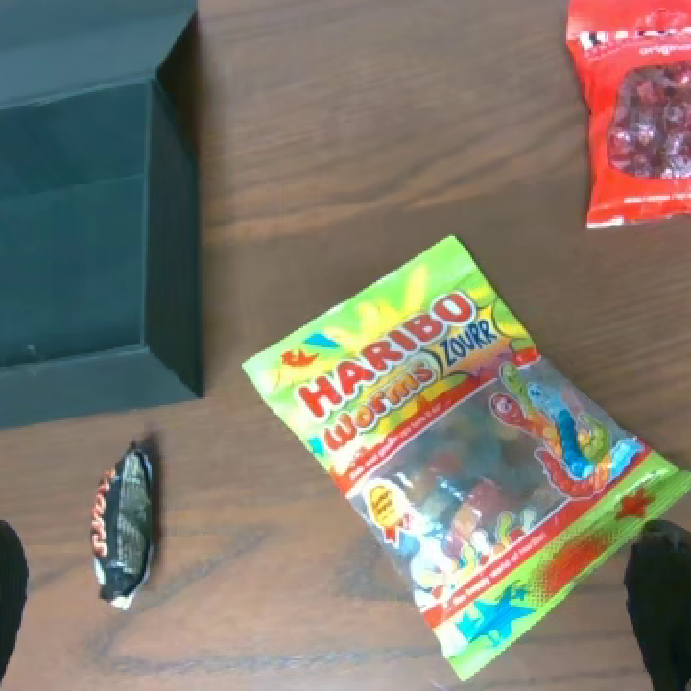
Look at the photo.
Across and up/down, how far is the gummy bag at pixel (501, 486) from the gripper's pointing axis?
0.083 m to the right and 0.112 m down
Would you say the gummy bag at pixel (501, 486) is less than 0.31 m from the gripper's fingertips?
Yes
